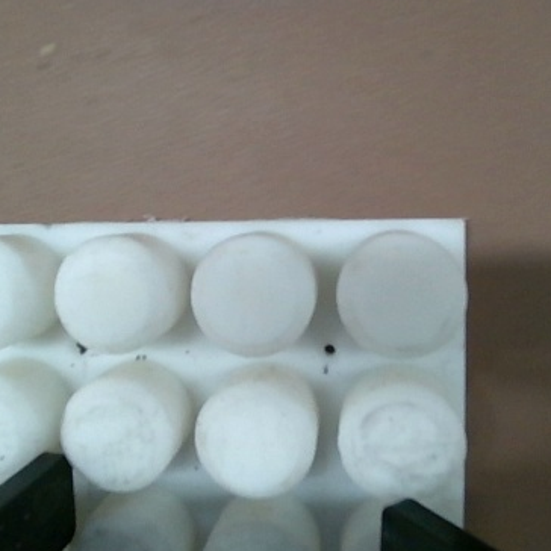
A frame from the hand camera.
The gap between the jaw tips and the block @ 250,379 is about 50 mm.
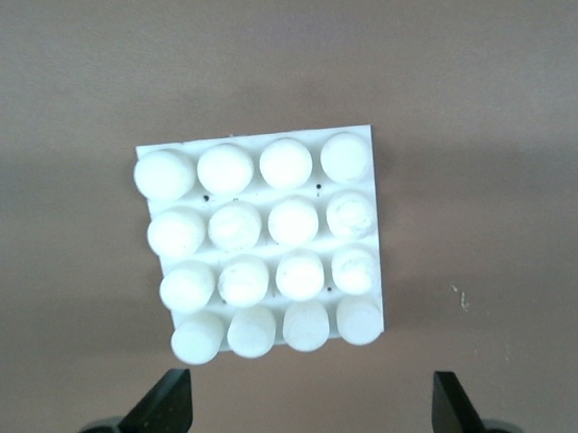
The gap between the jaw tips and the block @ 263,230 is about 101 mm.
